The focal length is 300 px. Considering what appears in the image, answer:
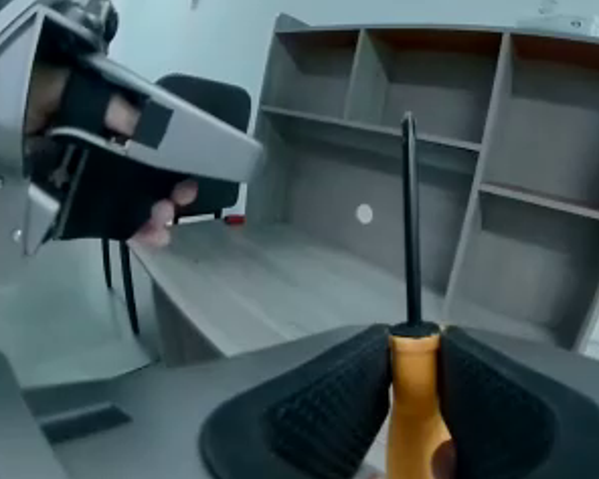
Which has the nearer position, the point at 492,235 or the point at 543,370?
the point at 543,370

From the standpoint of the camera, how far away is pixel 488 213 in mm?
542

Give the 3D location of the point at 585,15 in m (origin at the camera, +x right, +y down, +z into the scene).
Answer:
(0.423, -0.355, 0.249)

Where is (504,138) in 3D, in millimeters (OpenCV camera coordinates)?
(394, -196, 480)

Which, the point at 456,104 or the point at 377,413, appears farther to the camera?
the point at 456,104

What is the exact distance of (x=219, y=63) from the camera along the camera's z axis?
1212 mm

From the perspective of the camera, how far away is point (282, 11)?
0.898 m

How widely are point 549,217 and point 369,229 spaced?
44.2 cm

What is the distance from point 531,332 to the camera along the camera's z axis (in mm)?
483

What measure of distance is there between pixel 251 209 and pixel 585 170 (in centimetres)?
85.7

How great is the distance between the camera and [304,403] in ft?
0.245

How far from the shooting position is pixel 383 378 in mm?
108

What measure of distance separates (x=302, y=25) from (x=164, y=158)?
84.5cm

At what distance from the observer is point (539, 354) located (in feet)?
0.225

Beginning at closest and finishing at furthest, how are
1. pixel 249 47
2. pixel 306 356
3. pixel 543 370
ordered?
pixel 543 370 < pixel 306 356 < pixel 249 47

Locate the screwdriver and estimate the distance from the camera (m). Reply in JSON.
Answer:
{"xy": [417, 459], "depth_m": 0.109}

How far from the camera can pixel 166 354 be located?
2.881 feet

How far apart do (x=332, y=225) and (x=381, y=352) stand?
0.770m
